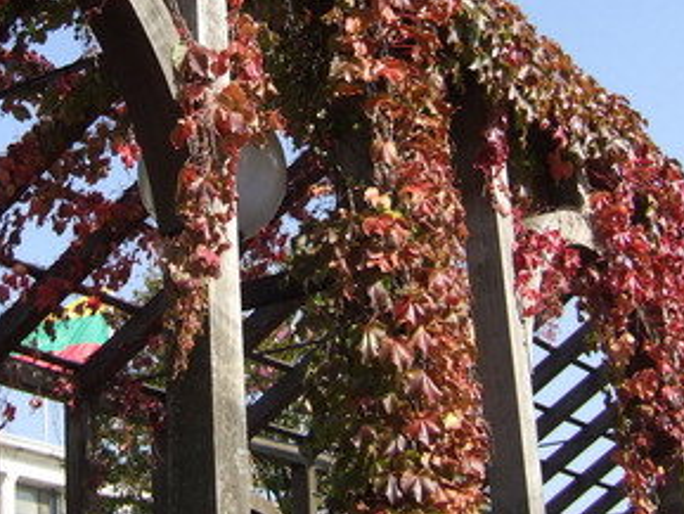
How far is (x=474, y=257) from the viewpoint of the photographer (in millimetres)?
5604

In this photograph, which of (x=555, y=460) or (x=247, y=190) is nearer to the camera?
(x=247, y=190)

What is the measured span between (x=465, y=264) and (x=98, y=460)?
4.54 m

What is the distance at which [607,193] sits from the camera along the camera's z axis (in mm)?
6891

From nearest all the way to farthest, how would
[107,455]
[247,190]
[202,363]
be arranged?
[202,363] → [247,190] → [107,455]

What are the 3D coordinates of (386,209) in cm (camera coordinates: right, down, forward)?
(14, -15, 455)

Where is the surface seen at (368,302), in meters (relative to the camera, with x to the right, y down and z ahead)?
(0.08, 0.14, 4.46)

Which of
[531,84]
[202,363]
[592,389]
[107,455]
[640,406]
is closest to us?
[202,363]

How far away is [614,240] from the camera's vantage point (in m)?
6.75

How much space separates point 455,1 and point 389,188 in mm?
1157

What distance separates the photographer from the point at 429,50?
498 cm

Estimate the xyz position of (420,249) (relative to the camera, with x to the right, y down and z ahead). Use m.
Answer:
(0.25, -0.02, 4.53)

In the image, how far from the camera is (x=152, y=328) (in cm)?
839

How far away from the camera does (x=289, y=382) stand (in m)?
9.83

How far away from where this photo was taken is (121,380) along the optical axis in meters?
8.69

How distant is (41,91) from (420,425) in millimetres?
2590

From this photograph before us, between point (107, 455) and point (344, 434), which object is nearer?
point (344, 434)

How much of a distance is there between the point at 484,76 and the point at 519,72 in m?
0.24

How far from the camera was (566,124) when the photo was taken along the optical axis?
6324 millimetres

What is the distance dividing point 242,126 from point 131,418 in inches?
205

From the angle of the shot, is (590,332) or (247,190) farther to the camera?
(590,332)

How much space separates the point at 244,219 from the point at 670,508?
3.77 m

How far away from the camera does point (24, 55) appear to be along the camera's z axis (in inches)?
231
